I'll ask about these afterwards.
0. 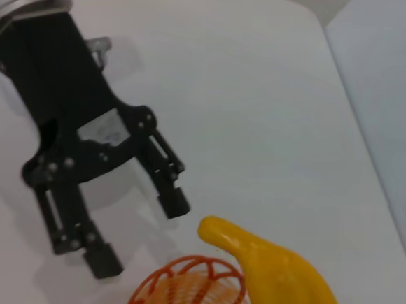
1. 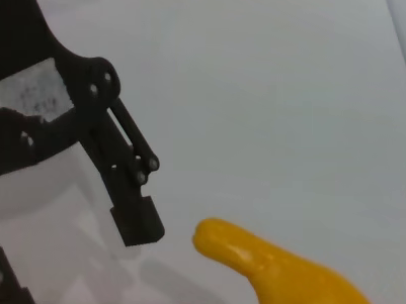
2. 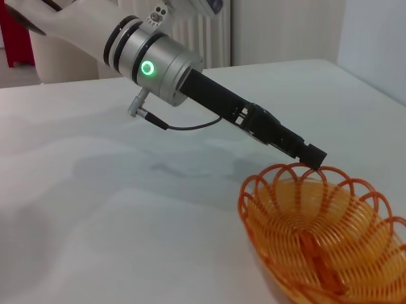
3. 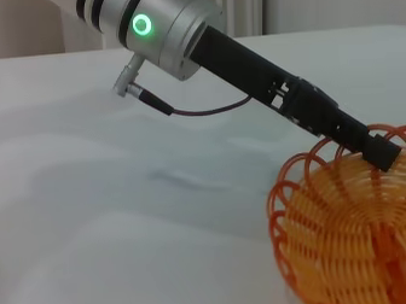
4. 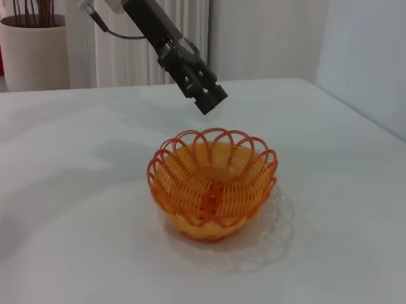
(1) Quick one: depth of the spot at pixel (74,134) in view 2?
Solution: 63.7 cm
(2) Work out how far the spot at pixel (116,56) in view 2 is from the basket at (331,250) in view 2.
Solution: 25.8 cm
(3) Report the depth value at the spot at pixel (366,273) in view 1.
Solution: 39.8 cm
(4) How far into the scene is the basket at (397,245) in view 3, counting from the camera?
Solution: 45.1 cm
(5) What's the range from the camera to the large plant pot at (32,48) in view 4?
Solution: 193.6 cm
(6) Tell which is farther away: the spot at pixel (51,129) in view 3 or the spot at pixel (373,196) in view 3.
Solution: the spot at pixel (51,129) in view 3
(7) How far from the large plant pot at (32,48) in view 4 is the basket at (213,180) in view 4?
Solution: 162.6 cm
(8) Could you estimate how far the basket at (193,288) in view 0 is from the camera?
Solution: 30.0 cm
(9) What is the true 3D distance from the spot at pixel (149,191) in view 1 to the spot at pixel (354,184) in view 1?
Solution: 16.6 cm
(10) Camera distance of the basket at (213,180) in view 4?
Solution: 51.1 cm
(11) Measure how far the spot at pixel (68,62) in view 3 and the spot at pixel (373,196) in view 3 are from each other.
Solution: 43.6 cm
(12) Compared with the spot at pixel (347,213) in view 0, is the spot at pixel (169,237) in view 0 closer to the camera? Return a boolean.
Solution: true
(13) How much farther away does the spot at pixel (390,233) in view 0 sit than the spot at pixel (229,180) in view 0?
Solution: 6.1 cm
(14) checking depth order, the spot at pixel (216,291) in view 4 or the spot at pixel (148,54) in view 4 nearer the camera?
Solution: the spot at pixel (216,291) in view 4
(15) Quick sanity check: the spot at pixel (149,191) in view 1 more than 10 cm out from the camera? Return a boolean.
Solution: true
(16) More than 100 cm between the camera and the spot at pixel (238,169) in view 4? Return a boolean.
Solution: false
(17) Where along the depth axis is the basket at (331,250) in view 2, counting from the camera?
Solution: 41.9 cm
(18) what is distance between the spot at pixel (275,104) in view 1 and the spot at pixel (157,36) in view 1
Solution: 9.6 cm
